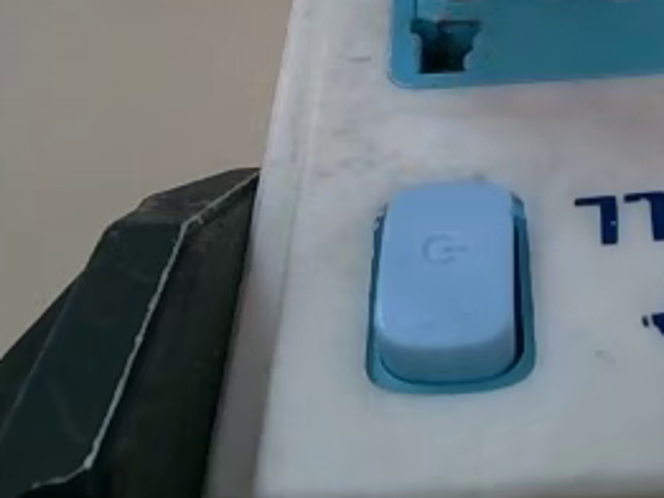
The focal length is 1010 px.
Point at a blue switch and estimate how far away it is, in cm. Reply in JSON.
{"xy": [446, 311], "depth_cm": 7.2}
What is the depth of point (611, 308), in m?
0.075
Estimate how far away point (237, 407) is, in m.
0.070
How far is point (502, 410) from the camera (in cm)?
7.0
